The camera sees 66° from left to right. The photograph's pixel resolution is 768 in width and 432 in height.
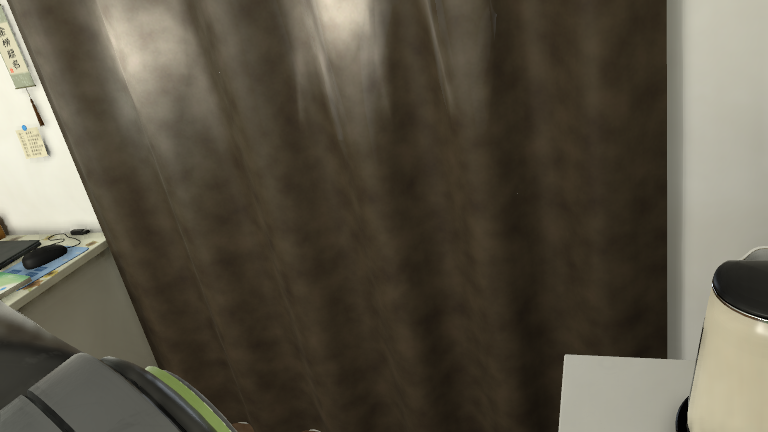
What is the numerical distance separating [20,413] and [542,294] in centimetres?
136.0

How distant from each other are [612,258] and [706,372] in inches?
25.43

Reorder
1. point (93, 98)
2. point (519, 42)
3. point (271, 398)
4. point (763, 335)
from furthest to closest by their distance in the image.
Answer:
point (271, 398) > point (93, 98) > point (519, 42) > point (763, 335)

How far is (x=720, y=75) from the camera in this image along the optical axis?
1.119 metres

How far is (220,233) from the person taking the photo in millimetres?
1571

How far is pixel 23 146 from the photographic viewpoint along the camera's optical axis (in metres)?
1.770

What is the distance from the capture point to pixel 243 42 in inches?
50.17

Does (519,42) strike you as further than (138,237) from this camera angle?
No

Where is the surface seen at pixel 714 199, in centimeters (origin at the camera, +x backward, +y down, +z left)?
(-122.4, -3.4, -68.7)

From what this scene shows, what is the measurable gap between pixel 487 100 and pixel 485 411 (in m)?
0.871

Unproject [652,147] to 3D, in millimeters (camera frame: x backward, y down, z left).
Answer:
(-1144, -133, -522)

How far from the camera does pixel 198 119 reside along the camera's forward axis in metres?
1.459

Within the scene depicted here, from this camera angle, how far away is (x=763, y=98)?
3.655 ft

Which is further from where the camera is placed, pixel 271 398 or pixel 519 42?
pixel 271 398

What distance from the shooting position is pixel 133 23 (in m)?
1.341

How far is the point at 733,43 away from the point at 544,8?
352 millimetres

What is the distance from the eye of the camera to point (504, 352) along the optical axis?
1.415 meters

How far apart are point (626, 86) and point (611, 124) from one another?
7.3 cm

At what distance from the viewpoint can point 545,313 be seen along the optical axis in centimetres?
141.4

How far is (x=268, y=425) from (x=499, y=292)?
36.04 inches

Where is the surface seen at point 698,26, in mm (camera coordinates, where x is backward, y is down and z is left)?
(-1095, -352, -585)

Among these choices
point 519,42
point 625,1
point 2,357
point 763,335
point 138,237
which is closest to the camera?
point 2,357

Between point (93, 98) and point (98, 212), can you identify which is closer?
point (93, 98)
